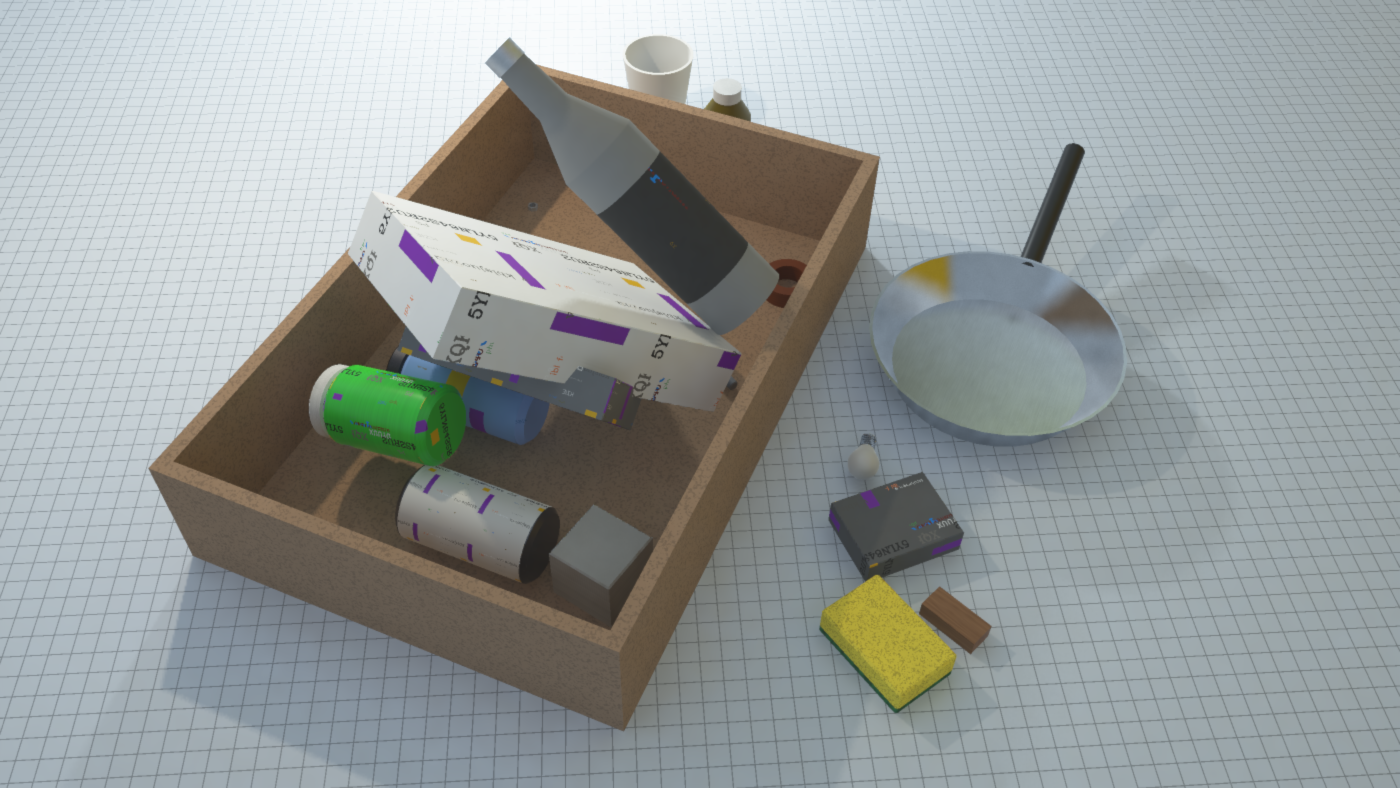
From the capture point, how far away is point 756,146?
1267 millimetres

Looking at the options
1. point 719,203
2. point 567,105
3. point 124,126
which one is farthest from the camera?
point 124,126

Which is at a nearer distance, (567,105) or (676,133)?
(567,105)

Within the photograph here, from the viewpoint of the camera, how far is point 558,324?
0.965 metres

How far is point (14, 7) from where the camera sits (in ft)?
5.221

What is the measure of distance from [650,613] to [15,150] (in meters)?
0.980

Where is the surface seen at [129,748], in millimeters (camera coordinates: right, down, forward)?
(-428, 266, 937)

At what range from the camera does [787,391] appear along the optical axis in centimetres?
115.5

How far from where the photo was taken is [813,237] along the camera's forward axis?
4.340 ft

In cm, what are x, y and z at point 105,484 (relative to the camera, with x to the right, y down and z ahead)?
(-52.2, 8.0, 109.8)

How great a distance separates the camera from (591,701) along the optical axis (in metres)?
0.938

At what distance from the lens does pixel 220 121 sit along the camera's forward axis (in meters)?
1.443

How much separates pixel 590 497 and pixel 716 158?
0.409 metres

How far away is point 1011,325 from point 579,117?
0.491 m

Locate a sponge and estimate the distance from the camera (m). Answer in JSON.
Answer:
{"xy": [887, 643], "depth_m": 0.975}

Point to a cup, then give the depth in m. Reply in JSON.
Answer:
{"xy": [659, 60], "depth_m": 1.432}

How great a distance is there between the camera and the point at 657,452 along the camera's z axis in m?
1.130

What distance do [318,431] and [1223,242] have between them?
947mm

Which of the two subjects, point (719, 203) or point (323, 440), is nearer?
point (323, 440)
